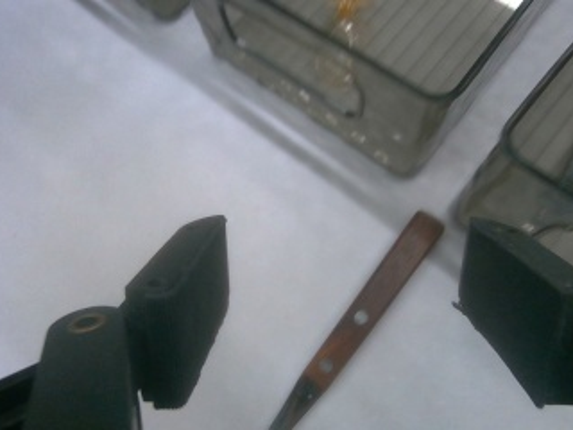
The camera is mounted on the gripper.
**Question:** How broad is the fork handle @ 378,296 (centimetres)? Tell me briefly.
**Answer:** Edge to edge, the fork handle @ 378,296 spans 1.4 cm.

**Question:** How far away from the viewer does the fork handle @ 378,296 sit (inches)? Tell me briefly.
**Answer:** The fork handle @ 378,296 sits 7.2 in from the camera.

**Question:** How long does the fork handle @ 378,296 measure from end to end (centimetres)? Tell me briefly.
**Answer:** The estimate for the length of the fork handle @ 378,296 is 9.6 cm.

